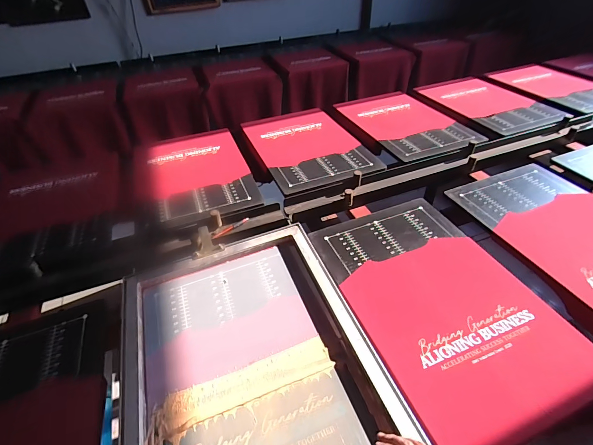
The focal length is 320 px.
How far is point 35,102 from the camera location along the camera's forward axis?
5.155 feet

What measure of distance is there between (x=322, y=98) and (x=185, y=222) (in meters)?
1.371

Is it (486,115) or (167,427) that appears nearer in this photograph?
(167,427)

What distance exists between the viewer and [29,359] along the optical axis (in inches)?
25.63

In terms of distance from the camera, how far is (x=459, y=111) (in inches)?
55.91

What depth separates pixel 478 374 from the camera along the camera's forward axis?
60.6 centimetres

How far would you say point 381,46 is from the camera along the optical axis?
2.037m

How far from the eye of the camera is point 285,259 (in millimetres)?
815

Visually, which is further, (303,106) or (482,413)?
(303,106)

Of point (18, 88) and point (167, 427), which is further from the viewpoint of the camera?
point (18, 88)

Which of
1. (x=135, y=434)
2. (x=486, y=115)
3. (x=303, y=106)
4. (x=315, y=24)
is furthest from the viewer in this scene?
(x=315, y=24)

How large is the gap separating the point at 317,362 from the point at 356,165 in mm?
703

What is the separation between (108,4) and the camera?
180.8 cm

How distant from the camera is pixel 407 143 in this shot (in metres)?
1.222

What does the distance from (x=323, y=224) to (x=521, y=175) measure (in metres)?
0.647

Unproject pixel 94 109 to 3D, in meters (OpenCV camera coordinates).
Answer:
(-1.033, -0.577, 1.628)

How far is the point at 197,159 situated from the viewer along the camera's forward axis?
3.974 feet

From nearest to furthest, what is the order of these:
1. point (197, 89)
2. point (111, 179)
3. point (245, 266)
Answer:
point (245, 266) → point (111, 179) → point (197, 89)

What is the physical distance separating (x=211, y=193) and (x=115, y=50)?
156.2 centimetres

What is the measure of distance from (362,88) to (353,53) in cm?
21.7

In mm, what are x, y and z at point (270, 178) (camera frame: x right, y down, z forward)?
(-92, -153, 1107)

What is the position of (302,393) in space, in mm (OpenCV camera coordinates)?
(12, 313, 582)

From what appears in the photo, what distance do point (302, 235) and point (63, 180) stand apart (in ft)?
3.042
